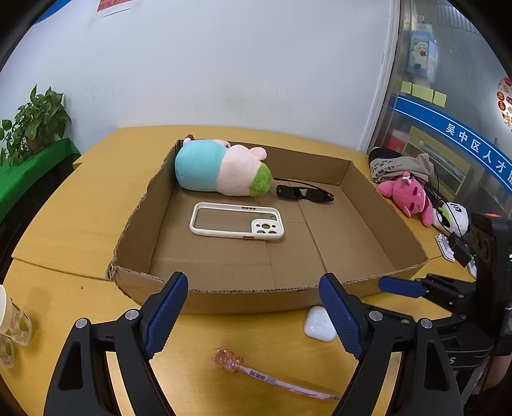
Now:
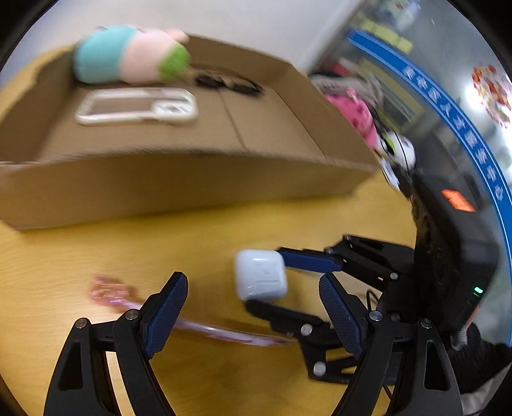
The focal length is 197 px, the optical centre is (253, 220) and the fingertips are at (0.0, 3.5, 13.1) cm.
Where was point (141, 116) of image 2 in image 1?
[242, 234]
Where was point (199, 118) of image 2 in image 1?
[286, 234]
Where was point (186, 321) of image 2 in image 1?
[275, 380]
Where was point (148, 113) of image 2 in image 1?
[247, 232]
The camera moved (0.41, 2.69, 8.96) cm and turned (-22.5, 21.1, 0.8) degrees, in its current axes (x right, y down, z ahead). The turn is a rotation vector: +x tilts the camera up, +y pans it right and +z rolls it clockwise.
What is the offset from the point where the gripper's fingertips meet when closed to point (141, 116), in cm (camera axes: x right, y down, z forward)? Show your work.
Same point in image 1: (242, 234)
Lens distortion: too large to triangulate
Depth by eye ≈ 17.7 cm
Right of the camera ≈ -12.9 cm
Down from the camera ≈ -11.9 cm
From the fingertips = (right, down, depth) - fingertips = (-12.9, -11.9, 17.7) - (0.0, 3.5, 13.1) = (-12.9, -15.4, 4.6) cm
Would the fingertips close on that exact spot? no
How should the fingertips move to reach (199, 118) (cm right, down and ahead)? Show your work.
Same point in image 1: (286, 234)
Lens distortion: too large to triangulate
Depth by eye ≈ 22.7 cm
Right of the camera ≈ -7.0 cm
Down from the camera ≈ -13.3 cm
From the fingertips = (right, down, depth) - fingertips = (-7.0, -13.3, 22.7) - (0.0, 3.5, 13.1) = (-7.0, -16.8, 9.6) cm
Would the fingertips close on that exact spot? no
